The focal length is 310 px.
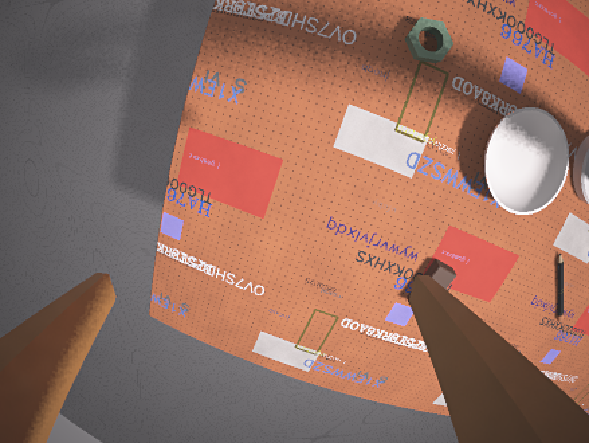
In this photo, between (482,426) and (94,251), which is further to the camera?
(94,251)

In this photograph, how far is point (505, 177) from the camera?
0.279 m

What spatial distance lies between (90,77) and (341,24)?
1.549m

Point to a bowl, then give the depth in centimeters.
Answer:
(526,160), 26.8 centimeters

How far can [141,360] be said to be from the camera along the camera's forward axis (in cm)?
192.5

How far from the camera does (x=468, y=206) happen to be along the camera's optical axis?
0.301m

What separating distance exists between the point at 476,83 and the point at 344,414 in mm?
2071

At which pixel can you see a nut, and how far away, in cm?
(439, 36), 23.7 cm

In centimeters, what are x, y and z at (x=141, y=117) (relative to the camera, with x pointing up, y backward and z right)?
(47.4, -127.7, -70.5)

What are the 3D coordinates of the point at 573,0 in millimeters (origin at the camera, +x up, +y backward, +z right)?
(238, -190, 323)

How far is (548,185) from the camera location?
0.848 ft

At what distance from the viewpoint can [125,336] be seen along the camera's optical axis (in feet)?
6.093

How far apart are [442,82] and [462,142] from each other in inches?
2.50

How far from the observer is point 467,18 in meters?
0.232

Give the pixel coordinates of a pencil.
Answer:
(560, 287)

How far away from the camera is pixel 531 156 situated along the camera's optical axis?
0.265 m

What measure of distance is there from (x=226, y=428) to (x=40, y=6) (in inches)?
126.53

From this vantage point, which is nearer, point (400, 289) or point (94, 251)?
point (400, 289)

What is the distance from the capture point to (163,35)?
112.3 cm
